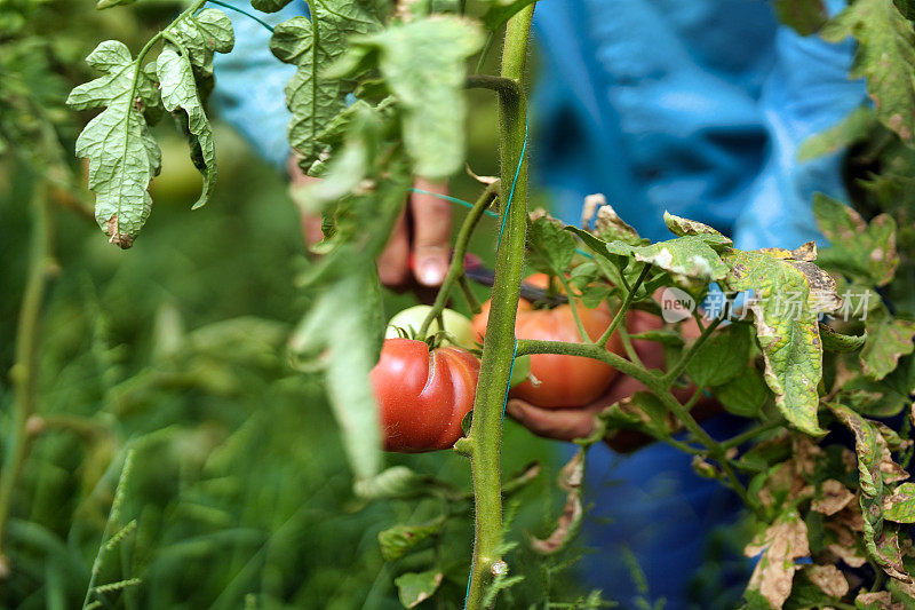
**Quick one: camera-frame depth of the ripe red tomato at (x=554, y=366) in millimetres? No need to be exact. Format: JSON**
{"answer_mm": 923}

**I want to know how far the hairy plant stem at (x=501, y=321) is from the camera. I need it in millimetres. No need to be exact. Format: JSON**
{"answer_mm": 710}

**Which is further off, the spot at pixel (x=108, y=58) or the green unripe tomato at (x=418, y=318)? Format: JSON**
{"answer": "green unripe tomato at (x=418, y=318)"}

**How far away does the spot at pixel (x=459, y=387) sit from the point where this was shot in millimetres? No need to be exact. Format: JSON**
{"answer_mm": 800}

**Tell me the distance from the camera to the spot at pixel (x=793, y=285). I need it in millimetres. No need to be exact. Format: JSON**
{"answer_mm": 720}

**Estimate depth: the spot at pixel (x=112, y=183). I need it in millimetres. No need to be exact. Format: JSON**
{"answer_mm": 709}

